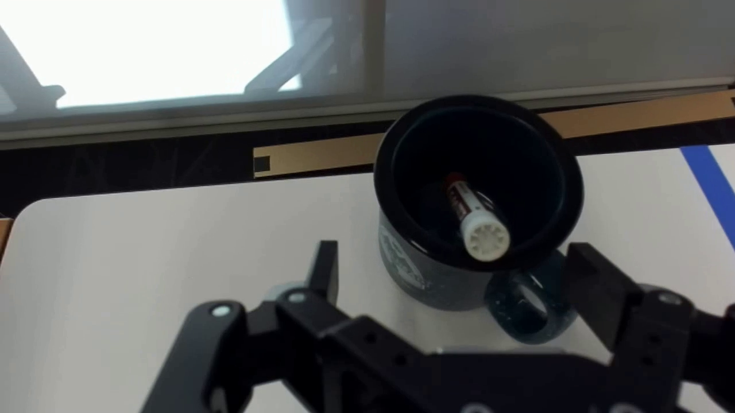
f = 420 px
Which is nearer to the camera, would you say: the spot at pixel (305, 123) or the spot at pixel (389, 54)? Comparing the spot at pixel (305, 123) and the spot at pixel (389, 54), the smaller distance from the camera belongs to the spot at pixel (389, 54).
Which is nearer to the camera, would you say: the spot at pixel (591, 323) or the spot at pixel (49, 156)? Comparing the spot at pixel (591, 323) and the spot at pixel (49, 156), the smaller distance from the camera belongs to the spot at pixel (591, 323).
Which is nearer to the camera, would you say: the spot at pixel (481, 215) or the spot at pixel (594, 41)? Comparing the spot at pixel (481, 215) and the spot at pixel (594, 41), the smaller distance from the camera belongs to the spot at pixel (481, 215).
How much distance separates the camera from the spot at pixel (417, 324) in centimeters? The spot at pixel (417, 324) sits 26.5 centimeters from the camera.
